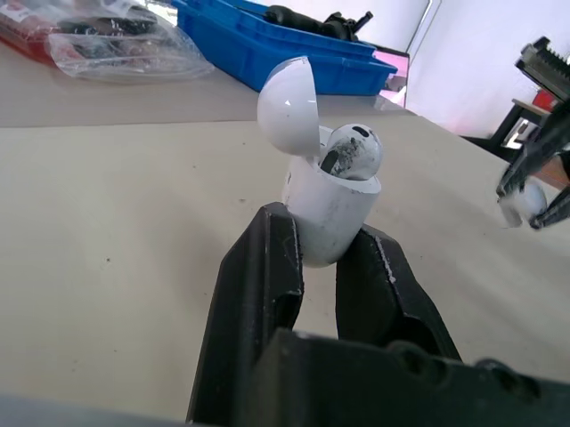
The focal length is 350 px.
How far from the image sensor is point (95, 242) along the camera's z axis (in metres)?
0.18

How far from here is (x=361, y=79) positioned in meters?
0.62

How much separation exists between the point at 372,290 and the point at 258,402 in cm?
3.2

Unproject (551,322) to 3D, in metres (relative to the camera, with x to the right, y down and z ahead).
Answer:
(0.185, 0.076, 0.240)

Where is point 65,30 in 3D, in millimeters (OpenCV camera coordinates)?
(-207, -173, 327)

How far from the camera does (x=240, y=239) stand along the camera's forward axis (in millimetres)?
81

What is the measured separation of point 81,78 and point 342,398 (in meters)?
0.38

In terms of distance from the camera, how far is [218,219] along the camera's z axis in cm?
22.0

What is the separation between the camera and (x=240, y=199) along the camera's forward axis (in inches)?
9.66

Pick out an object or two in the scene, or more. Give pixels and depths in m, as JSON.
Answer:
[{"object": "earbud case", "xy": [328, 212], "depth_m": 0.075}, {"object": "lid", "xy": [289, 97], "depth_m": 0.071}]

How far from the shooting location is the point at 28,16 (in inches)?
12.64

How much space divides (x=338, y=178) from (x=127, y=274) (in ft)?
0.43

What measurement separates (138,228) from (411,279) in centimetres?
16.2

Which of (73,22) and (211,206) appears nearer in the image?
(211,206)

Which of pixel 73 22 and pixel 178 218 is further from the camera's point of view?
pixel 73 22

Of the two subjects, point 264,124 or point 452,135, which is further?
point 452,135

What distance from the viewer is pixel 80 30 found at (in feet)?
1.11

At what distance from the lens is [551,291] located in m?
0.28
